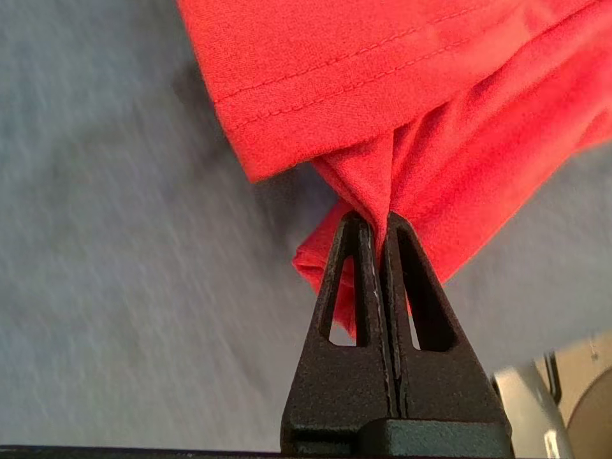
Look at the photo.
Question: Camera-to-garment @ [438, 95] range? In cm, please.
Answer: 12.8 cm.

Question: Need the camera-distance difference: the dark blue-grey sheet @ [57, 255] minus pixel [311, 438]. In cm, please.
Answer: 5.9 cm.

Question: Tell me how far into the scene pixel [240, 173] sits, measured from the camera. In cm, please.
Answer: 13.9 cm.

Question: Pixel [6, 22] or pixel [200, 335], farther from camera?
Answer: Pixel [200, 335].

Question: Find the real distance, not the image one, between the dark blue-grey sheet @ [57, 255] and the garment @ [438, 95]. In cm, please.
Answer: 12.7 cm.

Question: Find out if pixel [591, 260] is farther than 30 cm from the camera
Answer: No.

